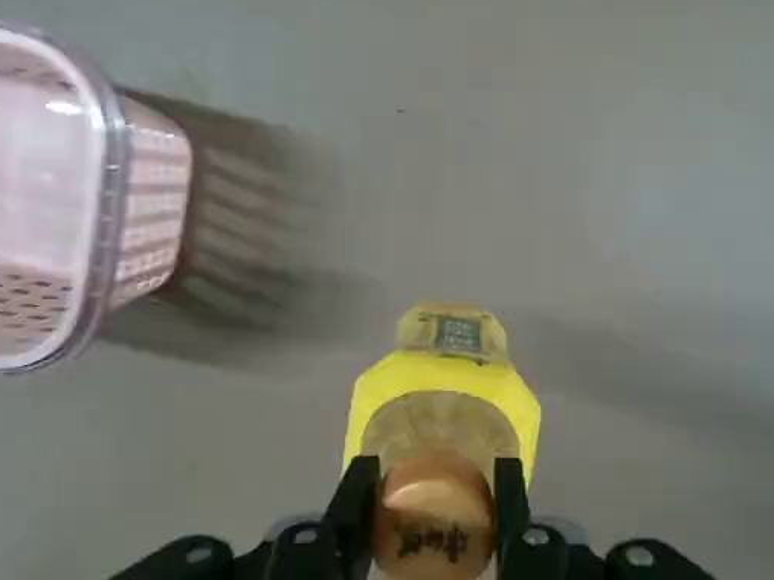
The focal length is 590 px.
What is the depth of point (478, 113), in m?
0.502
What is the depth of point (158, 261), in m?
0.449
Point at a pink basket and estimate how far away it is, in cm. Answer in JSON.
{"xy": [45, 255], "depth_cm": 50.0}
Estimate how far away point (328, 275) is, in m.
0.518
